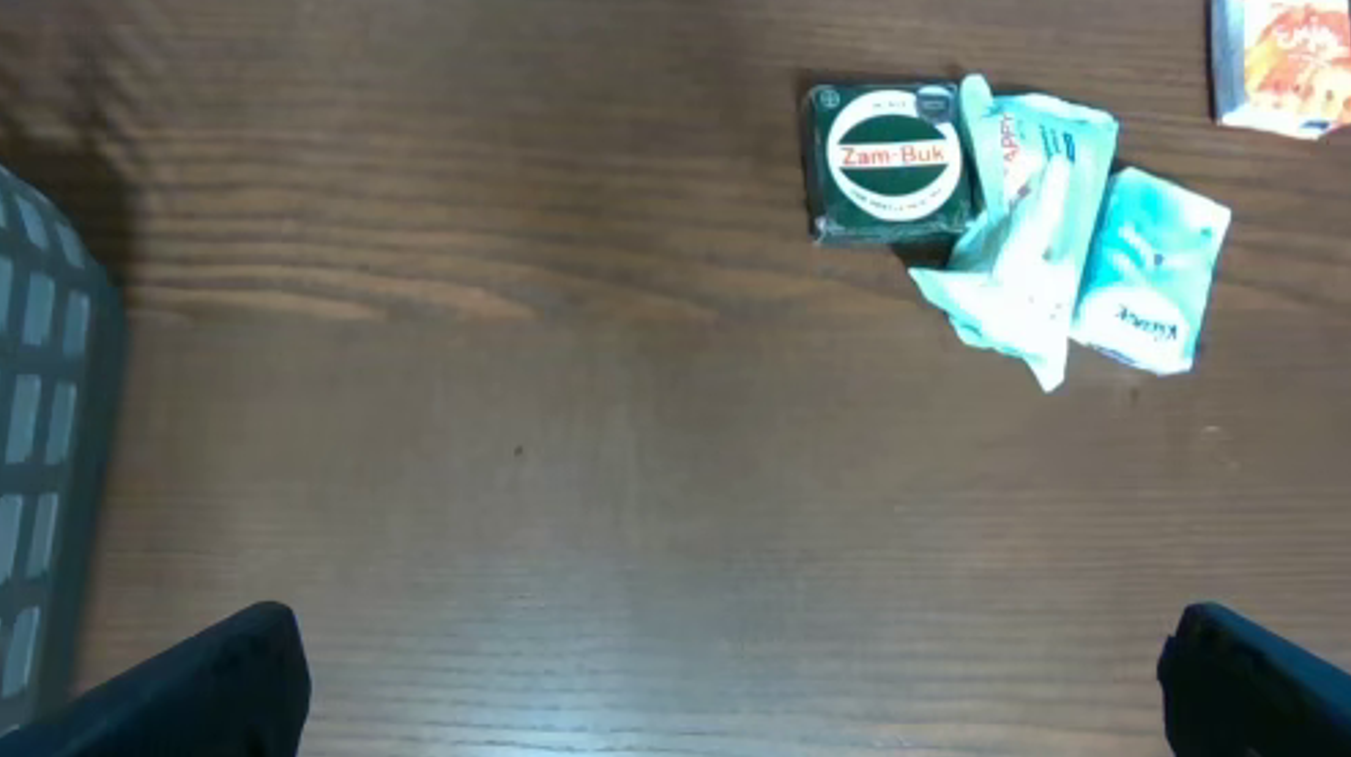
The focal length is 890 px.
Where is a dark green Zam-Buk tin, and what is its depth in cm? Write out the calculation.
Position in the image: (887, 168)
Edges: (808, 165), (966, 161)
Apparent size = sqrt((966 - 808)^2 + (165 - 161)^2) = 158 px
True size: about 6.5 cm
Depth = focal length * true size / apparent size = 890 * 6.5 / 158 = 36.6 cm
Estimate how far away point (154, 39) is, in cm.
36.5
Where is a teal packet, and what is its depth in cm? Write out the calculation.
Position in the image: (1166, 222)
Edges: (1128, 363), (1174, 183)
Apparent size = sqrt((1174 - 1128)^2 + (363 - 183)^2) = 186 px
True size: about 7.9 cm
Depth = focal length * true size / apparent size = 890 * 7.9 / 186 = 37.8 cm
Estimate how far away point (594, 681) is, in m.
0.34
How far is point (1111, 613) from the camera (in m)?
0.37
